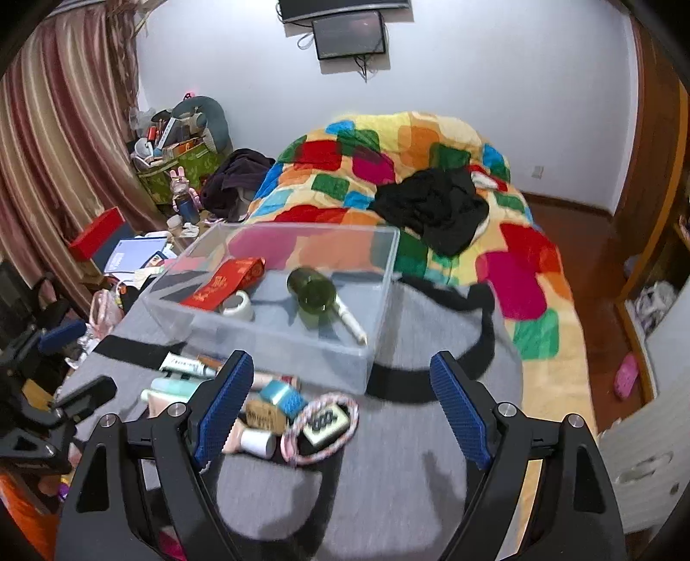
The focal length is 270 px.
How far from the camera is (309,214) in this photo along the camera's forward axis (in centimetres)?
57.5

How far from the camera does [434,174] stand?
66.5 cm

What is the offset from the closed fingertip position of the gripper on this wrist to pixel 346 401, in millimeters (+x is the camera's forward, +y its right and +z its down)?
(72, 5, 57)

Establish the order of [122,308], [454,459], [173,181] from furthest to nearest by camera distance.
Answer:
[173,181]
[122,308]
[454,459]

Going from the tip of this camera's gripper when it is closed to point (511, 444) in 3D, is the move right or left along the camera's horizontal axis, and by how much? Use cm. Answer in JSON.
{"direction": "right", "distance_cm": 4.5}

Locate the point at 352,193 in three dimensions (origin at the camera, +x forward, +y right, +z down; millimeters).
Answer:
(733, 39, -267)

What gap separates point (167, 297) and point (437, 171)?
2.392 ft

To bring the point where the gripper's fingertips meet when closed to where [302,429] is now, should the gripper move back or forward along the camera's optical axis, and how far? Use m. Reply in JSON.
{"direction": "forward", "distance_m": 0.053}

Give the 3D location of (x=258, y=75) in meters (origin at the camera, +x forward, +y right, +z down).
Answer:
(1.268, -0.523, -1.370)

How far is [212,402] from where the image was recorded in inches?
2.83

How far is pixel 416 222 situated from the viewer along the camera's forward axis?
581mm

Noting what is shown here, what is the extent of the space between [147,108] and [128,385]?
2.362 metres

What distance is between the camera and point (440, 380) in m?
0.096

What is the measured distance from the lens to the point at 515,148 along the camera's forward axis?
1.303 m

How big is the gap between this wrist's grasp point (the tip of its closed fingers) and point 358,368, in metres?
0.067

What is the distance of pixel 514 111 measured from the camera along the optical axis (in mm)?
1118

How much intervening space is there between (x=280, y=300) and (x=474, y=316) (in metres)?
0.225

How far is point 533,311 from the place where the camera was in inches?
15.41

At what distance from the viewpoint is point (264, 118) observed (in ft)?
4.946

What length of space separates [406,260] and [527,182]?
167.2 centimetres

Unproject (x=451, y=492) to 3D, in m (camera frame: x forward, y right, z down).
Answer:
(0.142, 0.084, 0.154)

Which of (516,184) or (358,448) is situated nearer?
(358,448)

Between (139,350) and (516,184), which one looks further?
(516,184)

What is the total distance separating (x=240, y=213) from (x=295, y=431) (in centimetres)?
96.7

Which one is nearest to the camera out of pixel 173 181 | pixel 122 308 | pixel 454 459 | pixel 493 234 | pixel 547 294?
pixel 454 459

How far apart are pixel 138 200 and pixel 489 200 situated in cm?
203.7

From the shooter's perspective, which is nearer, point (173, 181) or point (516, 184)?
point (173, 181)
